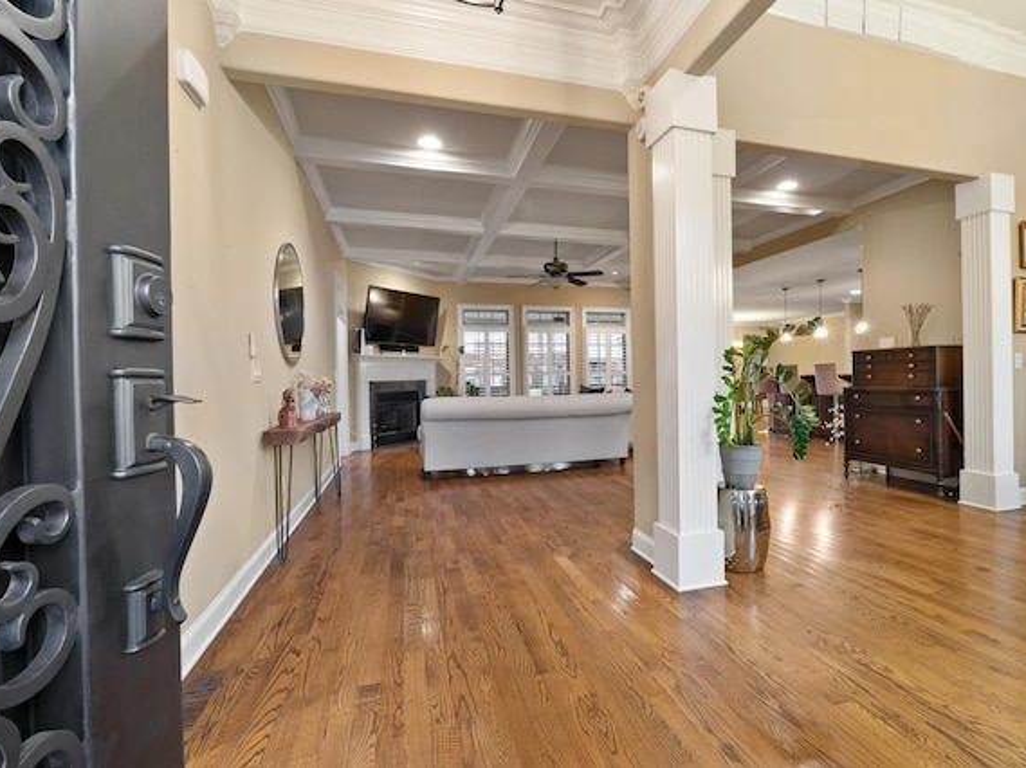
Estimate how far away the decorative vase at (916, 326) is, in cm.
434.8
